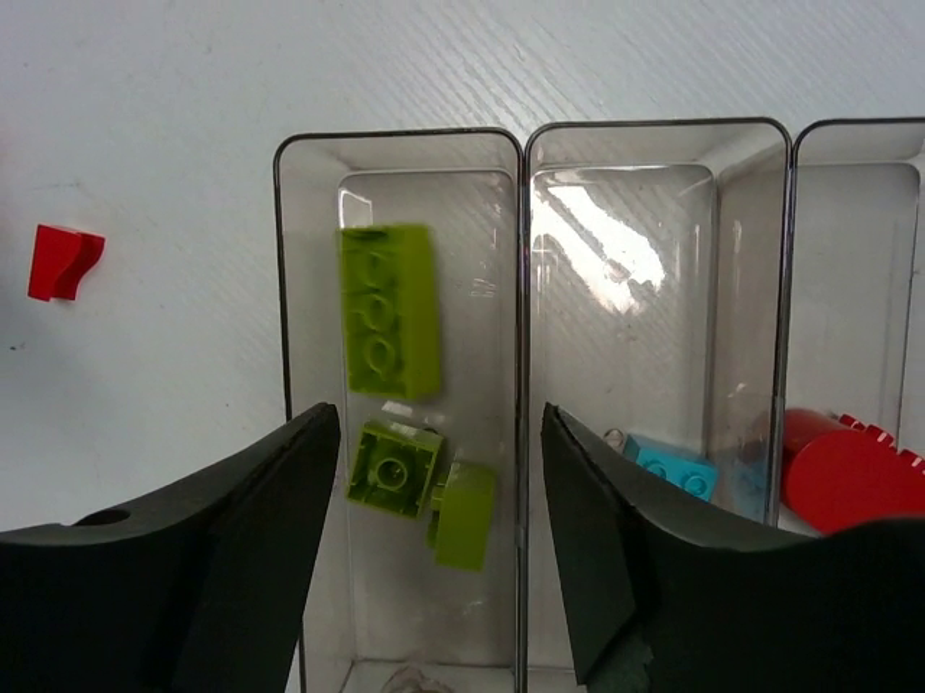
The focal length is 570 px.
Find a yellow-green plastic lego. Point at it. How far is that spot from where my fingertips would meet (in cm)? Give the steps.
Where the fingertips would meet: pixel (438, 418), depth ~ 14.9 cm
Yellow-green plastic lego: pixel (464, 491), depth ~ 21.5 cm
Ahead = object depth - fingertip depth = 21.5 - 14.9 = 6.6 cm
Right of the fingertips ~ 0.7 cm
Down from the fingertips ~ 3.5 cm
Total distance = sqrt(ahead**2 + right**2 + down**2) = sqrt(6.6**2 + 0.7**2 + 3.5**2) = 7.5 cm
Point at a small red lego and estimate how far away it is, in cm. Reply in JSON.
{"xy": [65, 253], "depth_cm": 23.7}
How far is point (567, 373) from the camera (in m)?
0.239
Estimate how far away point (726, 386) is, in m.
0.232
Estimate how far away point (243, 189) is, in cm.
24.1
